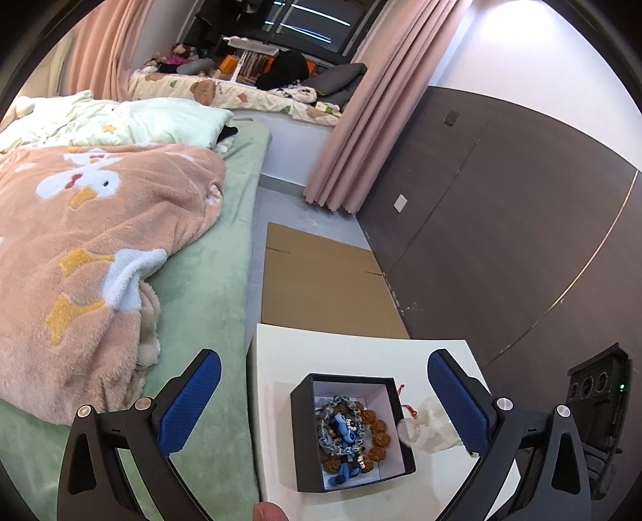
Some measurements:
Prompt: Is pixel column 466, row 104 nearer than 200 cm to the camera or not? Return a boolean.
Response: true

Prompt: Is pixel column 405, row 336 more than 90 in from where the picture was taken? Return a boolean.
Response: false

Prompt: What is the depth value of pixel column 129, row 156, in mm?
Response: about 291 mm

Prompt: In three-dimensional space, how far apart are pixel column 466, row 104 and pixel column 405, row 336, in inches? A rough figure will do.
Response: about 51 in

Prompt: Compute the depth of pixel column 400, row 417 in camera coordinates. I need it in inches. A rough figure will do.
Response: about 9 in

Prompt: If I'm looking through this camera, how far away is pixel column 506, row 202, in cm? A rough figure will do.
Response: about 73 cm

